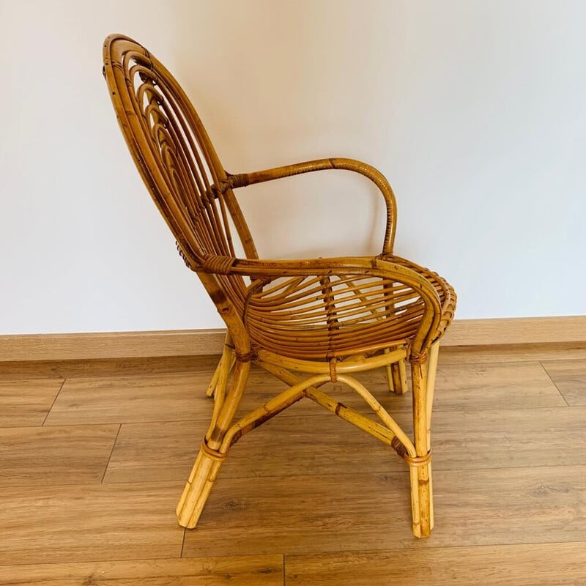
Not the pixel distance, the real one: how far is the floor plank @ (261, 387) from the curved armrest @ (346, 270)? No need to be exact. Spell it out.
seventy-nine centimetres
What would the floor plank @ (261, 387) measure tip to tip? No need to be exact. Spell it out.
one hundred thirty centimetres
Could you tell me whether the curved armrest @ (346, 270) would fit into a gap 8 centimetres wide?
yes
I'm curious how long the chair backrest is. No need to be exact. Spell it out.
fifty-four centimetres
